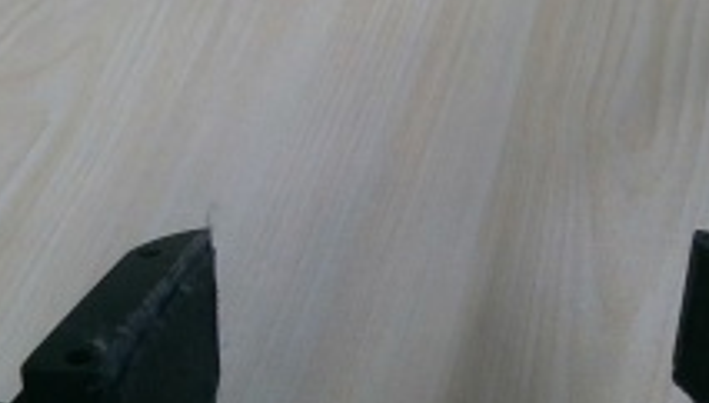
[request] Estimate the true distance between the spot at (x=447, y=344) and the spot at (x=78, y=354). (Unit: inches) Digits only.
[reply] 4.3
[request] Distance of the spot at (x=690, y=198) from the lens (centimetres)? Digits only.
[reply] 18.7
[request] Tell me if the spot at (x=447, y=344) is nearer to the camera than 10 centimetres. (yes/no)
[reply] No.
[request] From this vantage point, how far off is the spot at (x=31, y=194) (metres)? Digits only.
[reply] 0.195
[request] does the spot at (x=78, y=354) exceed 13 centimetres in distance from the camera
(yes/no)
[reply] No.
